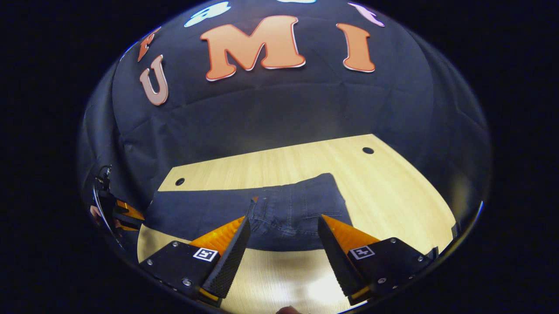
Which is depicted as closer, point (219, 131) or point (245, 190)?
point (245, 190)

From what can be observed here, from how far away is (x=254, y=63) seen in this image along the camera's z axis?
0.371 metres

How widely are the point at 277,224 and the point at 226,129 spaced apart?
1.564 ft

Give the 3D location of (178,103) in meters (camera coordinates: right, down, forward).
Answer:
(-0.442, -0.284, 0.435)

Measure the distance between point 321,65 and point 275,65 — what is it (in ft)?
0.558

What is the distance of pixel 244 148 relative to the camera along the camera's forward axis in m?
0.647

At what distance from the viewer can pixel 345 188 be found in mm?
399

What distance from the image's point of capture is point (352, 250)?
0.221 feet

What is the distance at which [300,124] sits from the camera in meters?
0.578

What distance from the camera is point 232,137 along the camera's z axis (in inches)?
23.45

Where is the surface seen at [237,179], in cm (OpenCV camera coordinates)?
(-16.4, 7.9, 51.7)

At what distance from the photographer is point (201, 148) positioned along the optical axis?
24.45 inches

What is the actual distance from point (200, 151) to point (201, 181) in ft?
0.636

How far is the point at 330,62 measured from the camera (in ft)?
1.232

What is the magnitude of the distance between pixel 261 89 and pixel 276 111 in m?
0.117

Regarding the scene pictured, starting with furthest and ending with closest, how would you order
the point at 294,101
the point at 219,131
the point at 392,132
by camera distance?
1. the point at 392,132
2. the point at 219,131
3. the point at 294,101

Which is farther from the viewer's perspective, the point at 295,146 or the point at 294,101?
the point at 295,146

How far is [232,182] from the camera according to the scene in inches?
19.87

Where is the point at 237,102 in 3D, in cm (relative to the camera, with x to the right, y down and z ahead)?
(-16.5, -25.6, 48.1)

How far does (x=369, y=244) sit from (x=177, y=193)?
2.145 ft

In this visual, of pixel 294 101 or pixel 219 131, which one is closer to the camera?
pixel 294 101

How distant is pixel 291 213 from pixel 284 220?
28mm

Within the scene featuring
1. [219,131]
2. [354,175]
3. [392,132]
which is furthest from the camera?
[392,132]
